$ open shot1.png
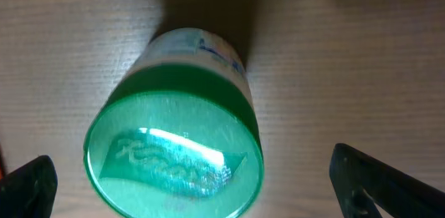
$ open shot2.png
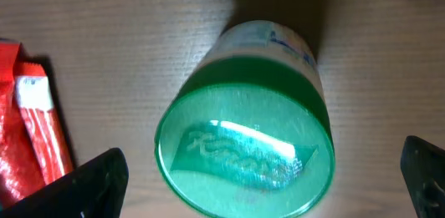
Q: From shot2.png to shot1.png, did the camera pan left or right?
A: Right.
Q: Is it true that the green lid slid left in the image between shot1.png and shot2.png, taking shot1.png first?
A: No.
